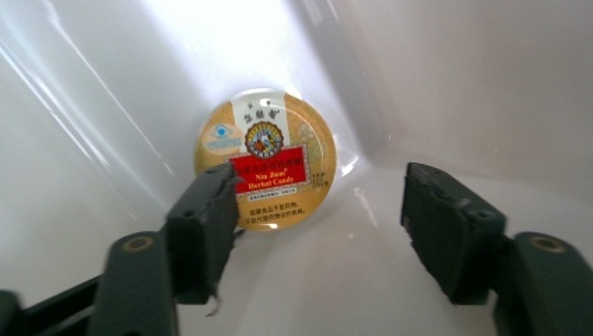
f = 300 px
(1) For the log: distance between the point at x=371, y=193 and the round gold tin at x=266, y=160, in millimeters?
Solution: roughly 69 millimetres
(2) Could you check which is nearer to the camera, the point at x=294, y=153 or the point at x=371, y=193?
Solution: the point at x=294, y=153
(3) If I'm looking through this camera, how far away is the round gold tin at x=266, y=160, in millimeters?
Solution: roughly 150 millimetres
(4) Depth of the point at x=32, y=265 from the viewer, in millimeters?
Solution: roughly 159 millimetres
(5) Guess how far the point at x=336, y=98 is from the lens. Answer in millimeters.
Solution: roughly 178 millimetres
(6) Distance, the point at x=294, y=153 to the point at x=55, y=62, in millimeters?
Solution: roughly 123 millimetres
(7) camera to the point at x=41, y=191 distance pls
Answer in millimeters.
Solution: roughly 154 millimetres
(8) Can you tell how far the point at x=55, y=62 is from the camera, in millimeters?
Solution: roughly 145 millimetres
